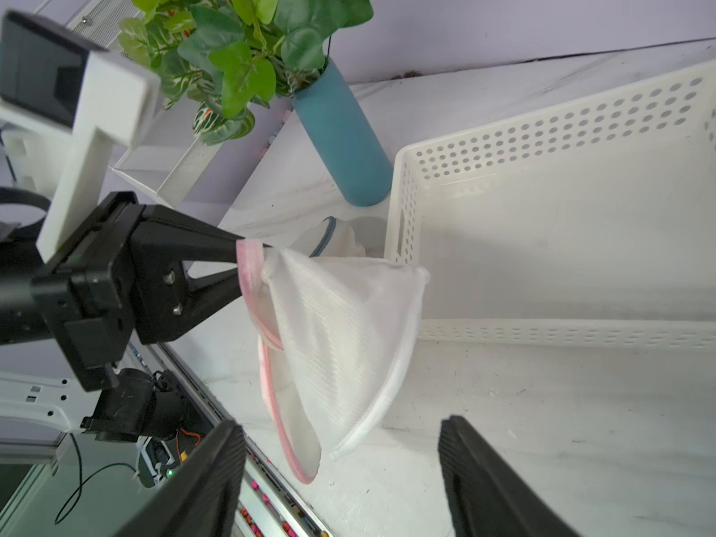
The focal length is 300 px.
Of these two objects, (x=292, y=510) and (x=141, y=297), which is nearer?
(x=141, y=297)

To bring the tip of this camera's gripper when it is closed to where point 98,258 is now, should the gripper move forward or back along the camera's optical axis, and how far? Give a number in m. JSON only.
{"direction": "forward", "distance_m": 0.033}

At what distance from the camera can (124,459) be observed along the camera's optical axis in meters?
0.529

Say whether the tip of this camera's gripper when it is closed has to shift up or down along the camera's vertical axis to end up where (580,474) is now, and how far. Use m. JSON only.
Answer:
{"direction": "down", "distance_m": 0.122}

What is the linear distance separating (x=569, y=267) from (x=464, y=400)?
0.606 ft

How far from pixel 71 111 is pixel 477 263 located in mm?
402

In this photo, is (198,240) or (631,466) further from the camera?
(631,466)

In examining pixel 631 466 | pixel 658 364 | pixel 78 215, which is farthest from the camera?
pixel 658 364

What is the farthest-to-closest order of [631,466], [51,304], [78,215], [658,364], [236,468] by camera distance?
1. [658,364]
2. [631,466]
3. [78,215]
4. [51,304]
5. [236,468]

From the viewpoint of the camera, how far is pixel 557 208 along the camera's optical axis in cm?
39.2

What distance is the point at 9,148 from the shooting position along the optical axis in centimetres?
12.9

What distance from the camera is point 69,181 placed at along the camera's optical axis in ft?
0.402

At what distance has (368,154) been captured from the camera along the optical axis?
0.461m

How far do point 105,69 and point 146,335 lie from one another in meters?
0.124

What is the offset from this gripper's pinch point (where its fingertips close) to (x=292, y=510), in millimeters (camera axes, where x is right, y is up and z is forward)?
(-76, -232, 279)

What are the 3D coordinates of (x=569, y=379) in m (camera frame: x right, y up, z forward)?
(0.210, -0.103, 0.318)

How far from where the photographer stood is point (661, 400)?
28.5cm

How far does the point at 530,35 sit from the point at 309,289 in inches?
22.13

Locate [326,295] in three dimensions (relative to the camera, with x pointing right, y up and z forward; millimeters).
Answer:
(-18, -14, 169)

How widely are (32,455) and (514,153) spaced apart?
1.051 m

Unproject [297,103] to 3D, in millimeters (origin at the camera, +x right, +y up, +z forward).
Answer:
(-80, 202, 386)

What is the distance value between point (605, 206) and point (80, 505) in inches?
36.87

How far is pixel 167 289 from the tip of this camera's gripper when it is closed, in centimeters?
12.5

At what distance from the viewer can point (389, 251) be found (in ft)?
1.226

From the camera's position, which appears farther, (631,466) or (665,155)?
(665,155)

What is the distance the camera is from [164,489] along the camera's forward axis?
6.5 centimetres

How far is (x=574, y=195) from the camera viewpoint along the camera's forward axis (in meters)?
0.390
